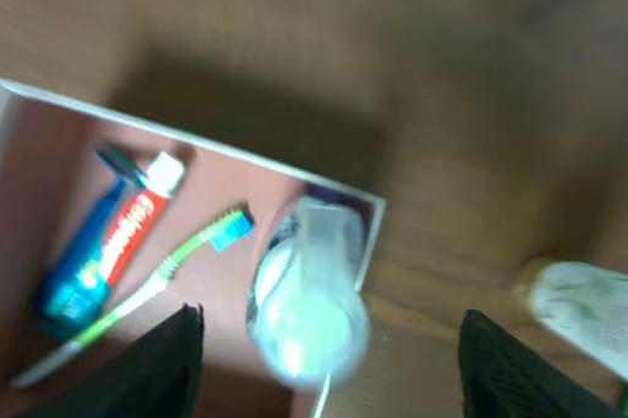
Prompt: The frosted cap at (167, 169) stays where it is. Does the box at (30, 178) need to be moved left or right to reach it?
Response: Right

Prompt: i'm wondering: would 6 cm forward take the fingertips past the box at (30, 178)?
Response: No

